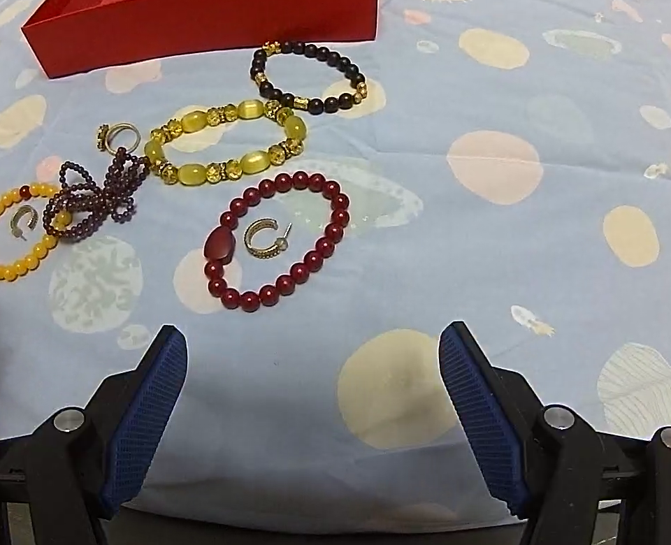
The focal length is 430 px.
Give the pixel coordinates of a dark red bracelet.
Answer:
[277, 242]

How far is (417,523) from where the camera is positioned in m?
0.131

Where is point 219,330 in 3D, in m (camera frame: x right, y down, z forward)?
(-0.045, 0.023, 0.164)

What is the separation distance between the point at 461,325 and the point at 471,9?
0.854ft

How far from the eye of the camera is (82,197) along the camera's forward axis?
0.617 ft

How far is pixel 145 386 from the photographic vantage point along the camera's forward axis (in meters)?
0.088

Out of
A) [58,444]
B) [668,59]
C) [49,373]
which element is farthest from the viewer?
[668,59]

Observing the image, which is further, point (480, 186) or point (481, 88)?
point (481, 88)

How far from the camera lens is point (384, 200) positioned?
7.43 inches

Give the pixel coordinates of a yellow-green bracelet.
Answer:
(228,142)

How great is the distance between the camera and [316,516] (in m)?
0.134

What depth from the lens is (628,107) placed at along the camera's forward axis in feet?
0.710

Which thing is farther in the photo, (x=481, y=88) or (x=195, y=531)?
(x=481, y=88)

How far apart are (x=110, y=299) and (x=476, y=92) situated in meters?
0.216

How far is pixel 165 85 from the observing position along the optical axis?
229mm

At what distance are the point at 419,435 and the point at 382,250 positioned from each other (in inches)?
2.98

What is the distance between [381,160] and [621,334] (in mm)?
137

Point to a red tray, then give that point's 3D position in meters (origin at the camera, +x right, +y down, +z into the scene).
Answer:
(212,17), at (-0.073, -0.151, 0.218)

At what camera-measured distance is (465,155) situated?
7.85 inches

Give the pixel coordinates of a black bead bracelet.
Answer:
[307,77]

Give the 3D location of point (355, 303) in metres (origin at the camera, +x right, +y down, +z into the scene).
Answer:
(0.008, 0.012, 0.168)
